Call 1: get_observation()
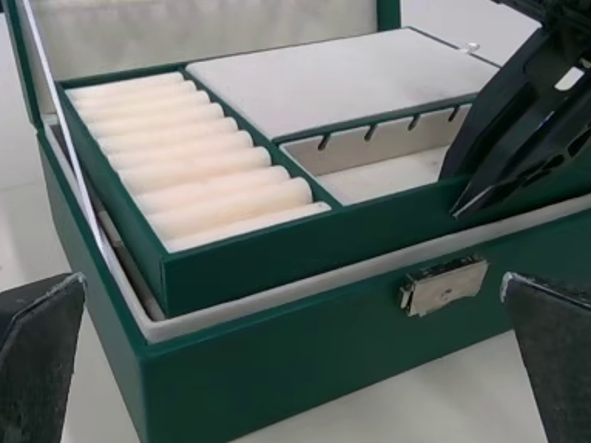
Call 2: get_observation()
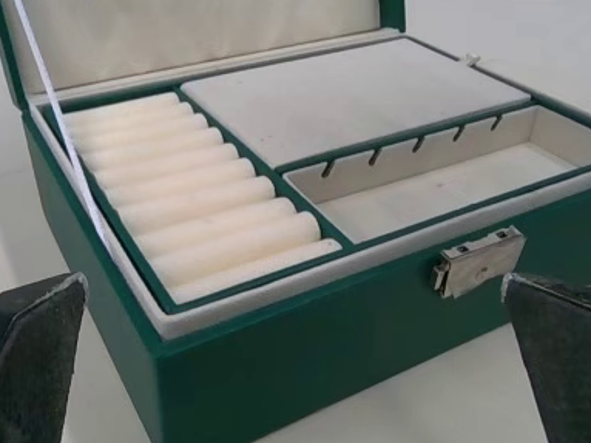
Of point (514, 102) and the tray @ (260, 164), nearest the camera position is the tray @ (260, 164).
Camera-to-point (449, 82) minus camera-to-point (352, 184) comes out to 2 in.
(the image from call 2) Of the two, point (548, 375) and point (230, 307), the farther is point (230, 307).
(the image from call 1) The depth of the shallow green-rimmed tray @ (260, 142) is 10 in.
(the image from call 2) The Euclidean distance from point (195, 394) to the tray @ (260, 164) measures 4 in.
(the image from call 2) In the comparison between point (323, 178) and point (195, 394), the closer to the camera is point (195, 394).
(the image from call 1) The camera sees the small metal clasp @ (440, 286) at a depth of 9 in.
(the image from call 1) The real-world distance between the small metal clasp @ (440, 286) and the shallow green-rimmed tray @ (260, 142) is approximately 3 in.
